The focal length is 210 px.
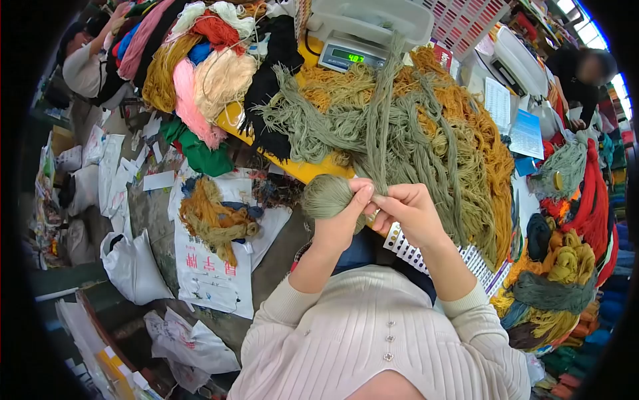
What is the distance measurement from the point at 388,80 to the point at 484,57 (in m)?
0.544

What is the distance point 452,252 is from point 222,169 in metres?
0.768

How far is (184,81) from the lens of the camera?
0.321 m

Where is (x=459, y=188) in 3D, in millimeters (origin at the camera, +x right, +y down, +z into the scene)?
(266, -16, 364)

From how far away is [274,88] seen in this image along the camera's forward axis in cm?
41.3

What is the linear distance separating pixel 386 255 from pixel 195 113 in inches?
24.92

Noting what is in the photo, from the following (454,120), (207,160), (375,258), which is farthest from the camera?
(207,160)

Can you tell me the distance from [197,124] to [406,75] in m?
0.536

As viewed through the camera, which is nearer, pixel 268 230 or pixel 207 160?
pixel 207 160

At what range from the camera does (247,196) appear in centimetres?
100.5

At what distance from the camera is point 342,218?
0.243 m

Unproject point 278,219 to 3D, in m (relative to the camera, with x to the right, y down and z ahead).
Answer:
(-0.264, 0.120, 1.005)

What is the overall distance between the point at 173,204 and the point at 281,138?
1058mm

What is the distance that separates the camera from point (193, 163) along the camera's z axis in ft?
2.149

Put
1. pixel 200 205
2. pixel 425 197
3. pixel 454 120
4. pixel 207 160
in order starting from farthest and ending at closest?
pixel 200 205 → pixel 207 160 → pixel 454 120 → pixel 425 197

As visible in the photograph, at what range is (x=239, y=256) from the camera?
3.249 feet

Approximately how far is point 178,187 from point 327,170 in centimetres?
109.4

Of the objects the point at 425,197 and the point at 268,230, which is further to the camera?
the point at 268,230

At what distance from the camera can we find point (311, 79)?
42.4cm

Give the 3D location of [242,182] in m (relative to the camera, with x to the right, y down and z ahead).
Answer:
(-0.464, -0.070, 1.007)

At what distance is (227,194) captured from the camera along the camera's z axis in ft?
3.271

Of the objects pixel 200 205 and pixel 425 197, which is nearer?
pixel 425 197

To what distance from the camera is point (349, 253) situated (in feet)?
1.509
